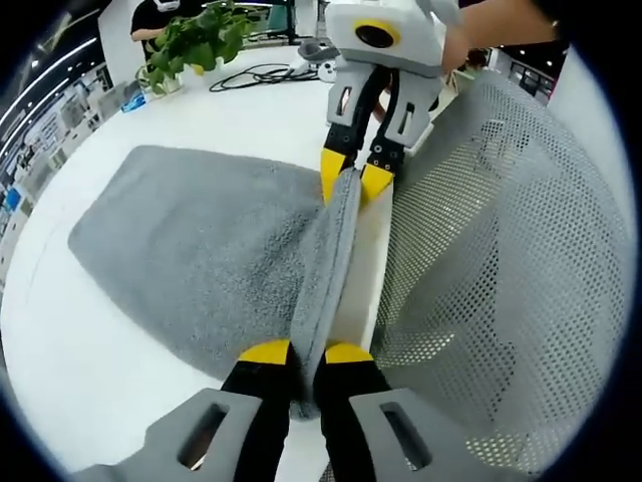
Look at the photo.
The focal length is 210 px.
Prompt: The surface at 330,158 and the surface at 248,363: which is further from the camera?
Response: the surface at 330,158

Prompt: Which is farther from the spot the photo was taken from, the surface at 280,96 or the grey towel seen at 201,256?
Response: the surface at 280,96

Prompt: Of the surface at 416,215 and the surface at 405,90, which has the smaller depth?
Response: the surface at 405,90

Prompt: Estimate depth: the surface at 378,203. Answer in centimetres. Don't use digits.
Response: twenty centimetres

